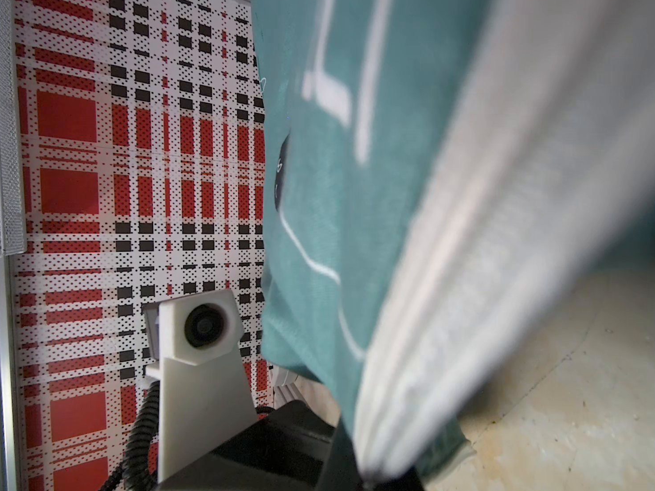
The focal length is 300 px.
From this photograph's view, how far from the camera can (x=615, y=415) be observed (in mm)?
115

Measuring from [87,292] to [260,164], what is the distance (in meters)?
0.383

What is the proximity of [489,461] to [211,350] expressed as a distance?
0.177m

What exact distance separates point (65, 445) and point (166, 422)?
1.973ft

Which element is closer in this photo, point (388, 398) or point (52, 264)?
point (388, 398)

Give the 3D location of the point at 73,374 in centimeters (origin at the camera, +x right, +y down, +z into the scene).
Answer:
(-42.7, 20.6, 56.0)

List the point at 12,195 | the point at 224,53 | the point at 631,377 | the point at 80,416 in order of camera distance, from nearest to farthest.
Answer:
the point at 631,377 < the point at 12,195 < the point at 80,416 < the point at 224,53

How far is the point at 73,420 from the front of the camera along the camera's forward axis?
56.2 cm

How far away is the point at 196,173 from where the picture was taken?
0.641 meters

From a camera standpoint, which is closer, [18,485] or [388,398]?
[388,398]

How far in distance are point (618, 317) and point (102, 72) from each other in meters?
0.759

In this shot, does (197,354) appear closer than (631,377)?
No

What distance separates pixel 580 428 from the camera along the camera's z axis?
12.7 cm

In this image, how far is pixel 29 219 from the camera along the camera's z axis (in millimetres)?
538

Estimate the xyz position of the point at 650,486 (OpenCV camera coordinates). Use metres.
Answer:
(0.131, 0.091, 0.104)

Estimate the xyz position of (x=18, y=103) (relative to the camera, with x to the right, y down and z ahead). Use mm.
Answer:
(-482, -208, 535)

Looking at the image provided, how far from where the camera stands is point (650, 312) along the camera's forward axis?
104 mm

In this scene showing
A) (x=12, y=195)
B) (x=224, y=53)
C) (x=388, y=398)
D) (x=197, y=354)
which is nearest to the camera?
(x=388, y=398)

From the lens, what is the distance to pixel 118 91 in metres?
0.587

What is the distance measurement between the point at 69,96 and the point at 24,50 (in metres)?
0.074

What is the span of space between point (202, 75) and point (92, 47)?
0.168m

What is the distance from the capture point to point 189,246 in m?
0.638

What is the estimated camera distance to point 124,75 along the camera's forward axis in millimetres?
589
